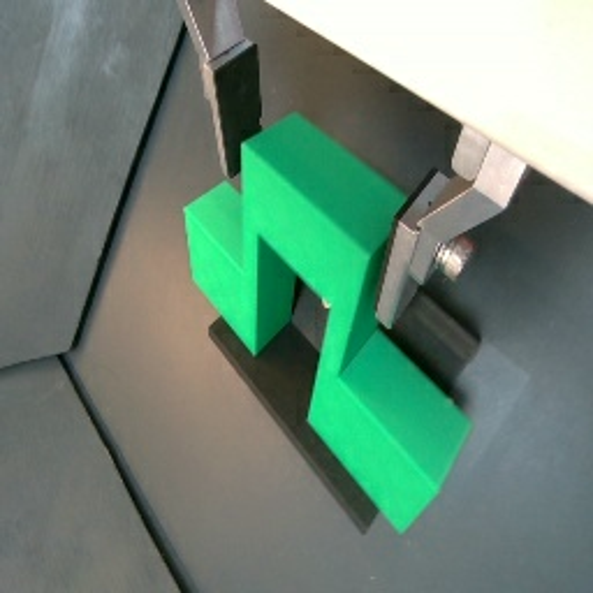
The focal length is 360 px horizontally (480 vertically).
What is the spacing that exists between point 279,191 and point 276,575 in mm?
195

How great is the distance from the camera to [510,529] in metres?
0.173

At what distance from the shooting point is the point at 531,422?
0.170m

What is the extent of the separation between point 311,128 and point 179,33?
0.637 ft

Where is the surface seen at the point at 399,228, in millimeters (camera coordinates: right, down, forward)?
(32, -15, 104)

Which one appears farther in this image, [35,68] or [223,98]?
[35,68]

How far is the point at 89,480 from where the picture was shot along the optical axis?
301 mm

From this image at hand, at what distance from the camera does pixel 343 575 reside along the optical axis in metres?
0.213

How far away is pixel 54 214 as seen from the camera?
302mm

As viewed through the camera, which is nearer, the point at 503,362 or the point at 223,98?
the point at 223,98

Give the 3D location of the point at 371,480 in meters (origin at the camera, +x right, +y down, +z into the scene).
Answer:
(0.038, 0.065, 0.168)

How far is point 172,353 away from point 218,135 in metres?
0.170

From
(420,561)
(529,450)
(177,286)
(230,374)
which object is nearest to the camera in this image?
(529,450)

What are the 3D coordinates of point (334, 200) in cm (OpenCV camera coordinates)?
(1.6, -2.5, 12.7)

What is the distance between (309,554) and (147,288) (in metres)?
0.198

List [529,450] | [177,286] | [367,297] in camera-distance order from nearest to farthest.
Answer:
[367,297] → [529,450] → [177,286]

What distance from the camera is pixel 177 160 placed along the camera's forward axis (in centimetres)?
28.7

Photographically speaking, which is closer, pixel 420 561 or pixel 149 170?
pixel 420 561

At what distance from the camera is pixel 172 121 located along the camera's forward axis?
29.0cm

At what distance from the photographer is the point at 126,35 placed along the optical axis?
273 millimetres

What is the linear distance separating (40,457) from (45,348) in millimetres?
74

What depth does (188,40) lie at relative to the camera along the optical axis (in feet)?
0.925
